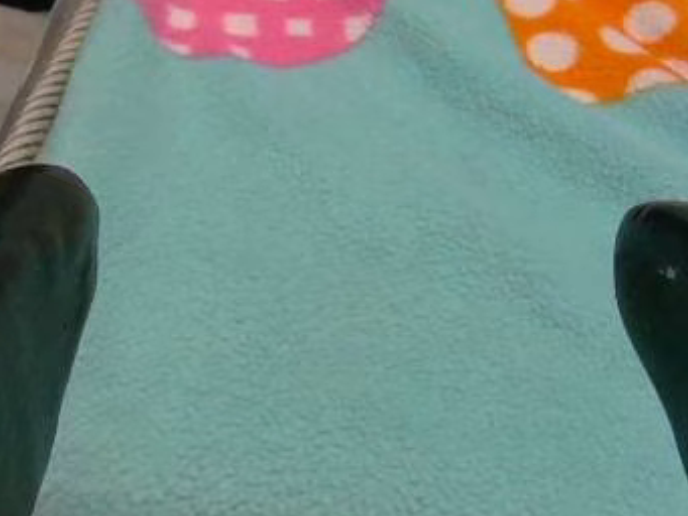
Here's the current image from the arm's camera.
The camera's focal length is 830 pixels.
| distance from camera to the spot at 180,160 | 23.3 centimetres |
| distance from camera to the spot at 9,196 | 8.6 centimetres |
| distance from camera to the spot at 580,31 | 31.0 centimetres |
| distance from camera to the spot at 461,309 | 21.8 centimetres |
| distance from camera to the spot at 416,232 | 23.3 centimetres |
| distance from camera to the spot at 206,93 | 25.6 centimetres |
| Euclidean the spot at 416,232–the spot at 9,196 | 15.7 centimetres |
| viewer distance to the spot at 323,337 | 20.4 centimetres |
